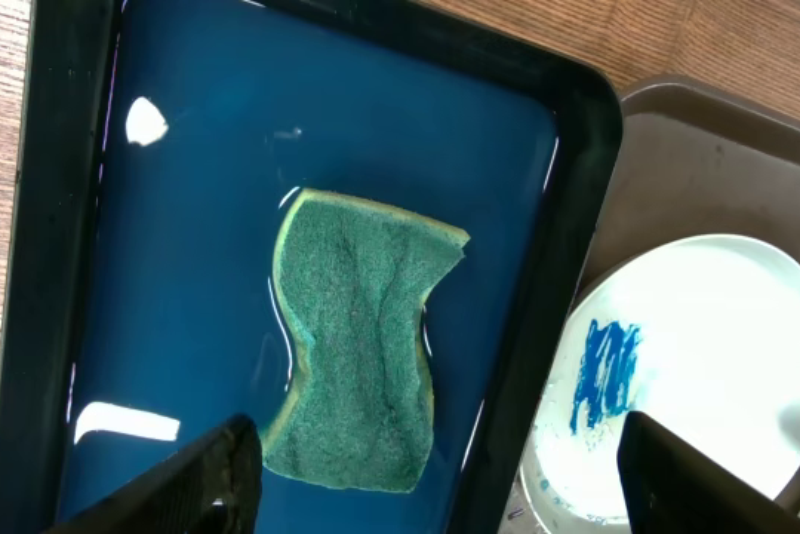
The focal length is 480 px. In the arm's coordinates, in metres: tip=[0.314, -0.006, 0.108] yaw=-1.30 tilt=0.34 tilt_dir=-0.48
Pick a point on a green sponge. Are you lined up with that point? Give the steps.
Green sponge: pixel (366, 254)
Going straight down, the gripper lands at: (382, 307)
Offset right in the picture ≈ -0.006 m
Offset up in the picture ≈ 0.020 m
Picture right, in the arm's axes = (cos(yaw), sin(yaw)) = (cos(-1.30), sin(-1.30)) = (0.267, -0.964)
Picture up, in the arm's axes = (-sin(yaw), cos(yaw)) = (0.964, 0.267)
Move = offset right × picture right + offset up × picture up = -0.006 × (0.267, -0.964) + 0.020 × (0.964, 0.267) = (0.018, 0.011) m
Target = tip + move = (0.314, -0.006) + (0.018, 0.011) = (0.332, 0.005) m
Length of the move = √(0.018² + 0.011²) = 0.021 m
Lined up (within 0.02 m)? 0.021 ≥ 0.02, so no
